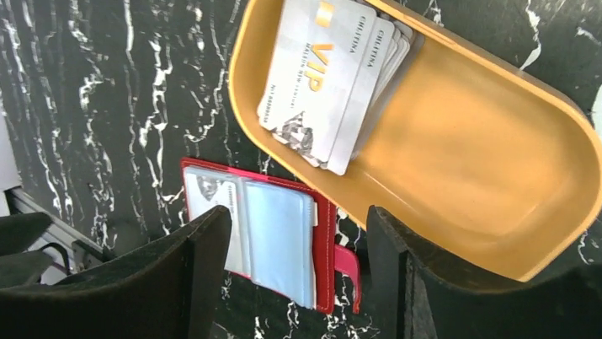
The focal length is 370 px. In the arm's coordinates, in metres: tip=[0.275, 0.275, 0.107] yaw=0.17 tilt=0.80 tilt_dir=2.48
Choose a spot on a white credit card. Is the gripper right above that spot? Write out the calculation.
White credit card: at (382, 32)
Going straight down, the gripper lands at: (387, 160)
Gap right in the image ≈ 0.007 m
Gap up in the image ≈ 0.072 m
Image right, in the arm's axes = (cos(yaw), sin(yaw)) = (cos(0.17), sin(0.17)) = (0.986, 0.169)
Image up, in the arm's axes = (-sin(yaw), cos(yaw)) = (-0.169, 0.986)
Move = gap right × image right + gap up × image up = 0.007 × (0.986, 0.169) + 0.072 × (-0.169, 0.986) = (-0.005, 0.072) m
New position = tip + move = (0.275, 0.275) + (-0.005, 0.072) = (0.270, 0.347) m
Length of the move = √((-0.005)² + 0.072²) = 0.072 m
Lined up (within 0.02 m)? 0.072 ≥ 0.02, so no
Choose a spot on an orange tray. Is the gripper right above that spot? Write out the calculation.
Orange tray: at (479, 163)
Going straight down, the gripper lands at: (387, 160)
Gap right in the image ≈ 0.052 m
Gap up in the image ≈ 0.006 m
Image right, in the arm's axes = (cos(yaw), sin(yaw)) = (cos(0.17), sin(0.17)) = (0.986, 0.169)
Image up, in the arm's axes = (-sin(yaw), cos(yaw)) = (-0.169, 0.986)
Move = gap right × image right + gap up × image up = 0.052 × (0.986, 0.169) + 0.006 × (-0.169, 0.986) = (0.050, 0.015) m
New position = tip + move = (0.275, 0.275) + (0.050, 0.015) = (0.325, 0.290) m
Length of the move = √(0.050² + 0.015²) = 0.052 m
Lined up (within 0.02 m)? 0.052 ≥ 0.02, so no
